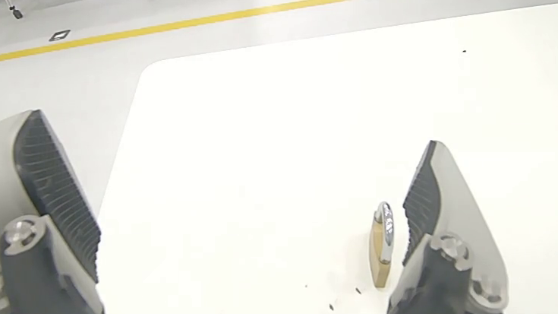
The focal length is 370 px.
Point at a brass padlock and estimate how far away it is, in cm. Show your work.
Position in the image: (382, 247)
Endpoints: (378, 288), (383, 202)
Apparent size = √((383 − 378)² + (288 − 202)²) = 86 px
Actual size ≈ 6.4 cm
Distance = focal length × actual size / apparent size = 370 × 6.4 / 86 = 27.5 cm
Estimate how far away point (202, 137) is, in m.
0.401
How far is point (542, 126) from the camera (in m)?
0.335
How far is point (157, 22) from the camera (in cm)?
215.6
